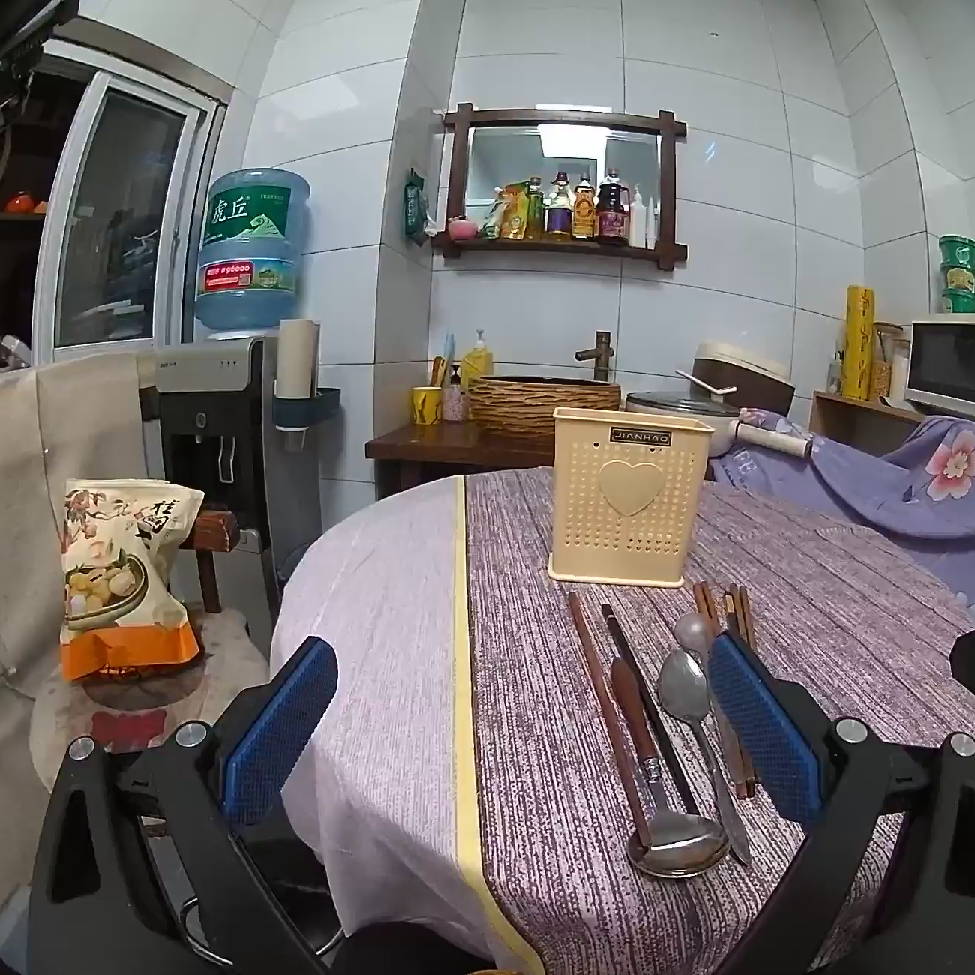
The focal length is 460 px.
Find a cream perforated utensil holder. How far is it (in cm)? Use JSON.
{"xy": [631, 499], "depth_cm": 40.1}
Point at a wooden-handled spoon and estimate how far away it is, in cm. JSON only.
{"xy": [679, 848], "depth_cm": 15.9}
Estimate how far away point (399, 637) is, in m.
0.329
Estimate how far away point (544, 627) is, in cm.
35.5
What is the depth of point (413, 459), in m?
1.024
